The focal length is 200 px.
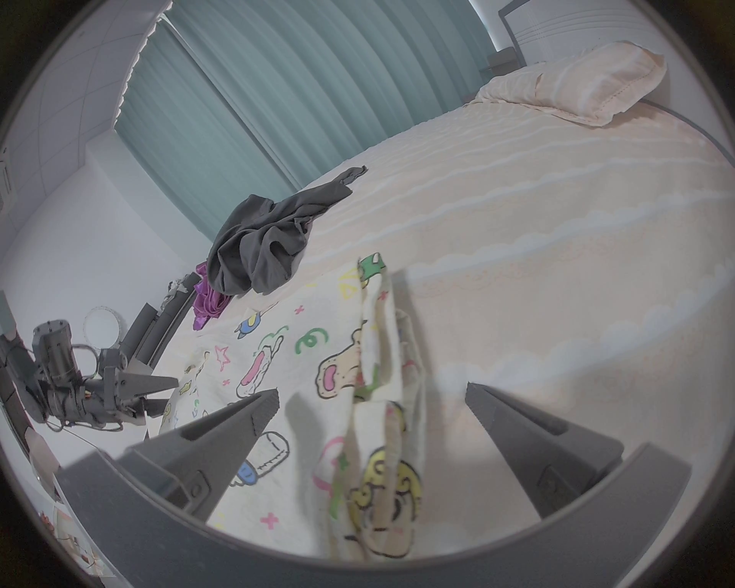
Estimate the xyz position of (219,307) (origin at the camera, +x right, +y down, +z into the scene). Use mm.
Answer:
(-327, 30, 379)

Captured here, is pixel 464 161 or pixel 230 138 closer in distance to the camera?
pixel 464 161

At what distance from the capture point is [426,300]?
0.405 ft

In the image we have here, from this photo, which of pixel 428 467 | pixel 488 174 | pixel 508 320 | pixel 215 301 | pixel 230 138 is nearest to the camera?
pixel 428 467

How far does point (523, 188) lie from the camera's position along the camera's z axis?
13.5 cm

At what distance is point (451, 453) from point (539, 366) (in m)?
0.053

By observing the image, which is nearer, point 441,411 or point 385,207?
point 441,411

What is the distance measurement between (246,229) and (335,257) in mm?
249

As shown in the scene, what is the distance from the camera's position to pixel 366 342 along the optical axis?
0.092 metres

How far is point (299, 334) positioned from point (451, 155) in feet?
1.090

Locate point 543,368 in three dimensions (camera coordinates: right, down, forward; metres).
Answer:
(0.076, 0.032, 0.065)

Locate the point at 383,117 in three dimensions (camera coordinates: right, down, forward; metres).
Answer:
(0.104, -1.160, 1.031)

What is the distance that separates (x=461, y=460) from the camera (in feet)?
0.198

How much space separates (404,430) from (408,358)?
34 mm

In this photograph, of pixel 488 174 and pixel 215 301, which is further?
pixel 215 301

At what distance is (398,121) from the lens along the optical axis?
1.037 meters

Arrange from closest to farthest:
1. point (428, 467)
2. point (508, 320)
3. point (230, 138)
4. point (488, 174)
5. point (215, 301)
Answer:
point (428, 467)
point (508, 320)
point (488, 174)
point (215, 301)
point (230, 138)

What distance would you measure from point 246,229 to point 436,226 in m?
0.358

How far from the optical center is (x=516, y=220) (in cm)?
12.0

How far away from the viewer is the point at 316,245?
0.288 m

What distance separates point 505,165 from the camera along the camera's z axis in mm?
170

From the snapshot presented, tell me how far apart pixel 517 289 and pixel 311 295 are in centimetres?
12.8

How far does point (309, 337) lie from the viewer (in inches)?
4.53
